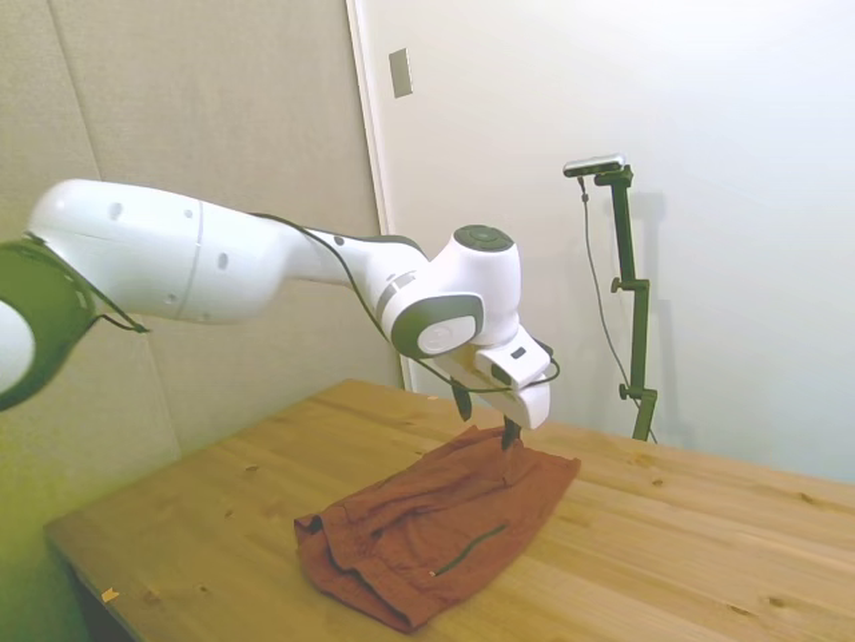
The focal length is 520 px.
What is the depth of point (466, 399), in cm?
79.8
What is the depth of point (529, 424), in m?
0.671
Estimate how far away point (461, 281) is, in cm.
57.1
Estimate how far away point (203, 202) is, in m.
0.442
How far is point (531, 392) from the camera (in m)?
0.643
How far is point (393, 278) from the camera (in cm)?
59.5
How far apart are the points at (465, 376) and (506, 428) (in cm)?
9.3
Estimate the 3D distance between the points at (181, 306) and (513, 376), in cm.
37.1
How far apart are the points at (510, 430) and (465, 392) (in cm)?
9.3
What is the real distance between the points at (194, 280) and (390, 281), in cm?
22.8
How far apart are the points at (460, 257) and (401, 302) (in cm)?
8.1
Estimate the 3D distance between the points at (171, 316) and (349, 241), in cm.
22.4
